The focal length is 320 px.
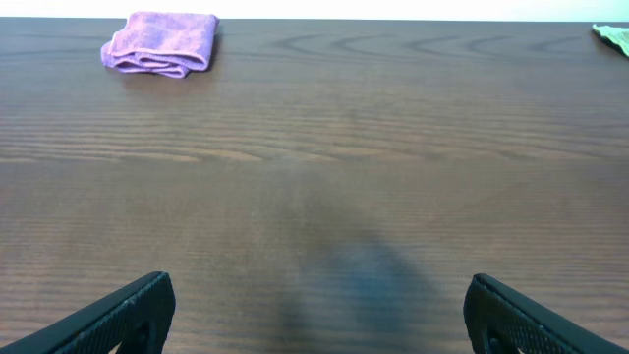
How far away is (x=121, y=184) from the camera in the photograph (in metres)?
0.29

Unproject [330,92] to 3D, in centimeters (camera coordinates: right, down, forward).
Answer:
(1.6, -10.5, 39.4)

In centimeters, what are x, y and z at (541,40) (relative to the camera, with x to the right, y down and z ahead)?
(35.9, -22.0, 50.8)

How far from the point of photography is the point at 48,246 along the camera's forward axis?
24.4cm

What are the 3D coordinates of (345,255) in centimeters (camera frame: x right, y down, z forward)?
(2.1, 5.9, 24.4)

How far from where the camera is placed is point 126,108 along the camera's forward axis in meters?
0.37

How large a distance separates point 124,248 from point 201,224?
5.9 centimetres

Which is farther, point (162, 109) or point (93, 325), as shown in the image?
point (162, 109)

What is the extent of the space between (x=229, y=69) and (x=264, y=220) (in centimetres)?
25.7

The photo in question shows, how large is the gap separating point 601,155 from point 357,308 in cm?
30.8

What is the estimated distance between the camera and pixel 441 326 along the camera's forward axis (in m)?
0.21

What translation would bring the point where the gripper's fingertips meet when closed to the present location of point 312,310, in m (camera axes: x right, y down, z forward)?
(-0.003, 0.056, 0.120)

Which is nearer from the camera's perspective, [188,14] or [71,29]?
[188,14]

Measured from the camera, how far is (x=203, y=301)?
0.716 feet

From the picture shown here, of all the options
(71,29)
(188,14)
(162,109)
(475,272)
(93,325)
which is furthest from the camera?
(71,29)

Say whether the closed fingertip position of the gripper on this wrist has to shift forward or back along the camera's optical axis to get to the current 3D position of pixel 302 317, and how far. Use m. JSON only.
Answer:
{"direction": "forward", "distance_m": 0.117}

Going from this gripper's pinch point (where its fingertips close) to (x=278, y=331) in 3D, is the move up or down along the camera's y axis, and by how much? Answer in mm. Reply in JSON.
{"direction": "down", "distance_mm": 66}

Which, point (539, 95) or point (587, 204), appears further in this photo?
point (539, 95)

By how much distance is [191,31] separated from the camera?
0.43m

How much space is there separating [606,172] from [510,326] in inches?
13.24

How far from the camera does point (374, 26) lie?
53.3cm

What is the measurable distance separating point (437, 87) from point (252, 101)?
23.4cm

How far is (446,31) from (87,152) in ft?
1.75

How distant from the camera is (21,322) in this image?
0.21 m

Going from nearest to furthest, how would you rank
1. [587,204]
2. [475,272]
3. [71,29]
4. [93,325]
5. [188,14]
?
[93,325] < [475,272] < [587,204] < [188,14] < [71,29]

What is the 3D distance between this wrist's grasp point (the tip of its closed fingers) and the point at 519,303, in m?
0.05

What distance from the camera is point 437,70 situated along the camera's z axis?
0.44 m
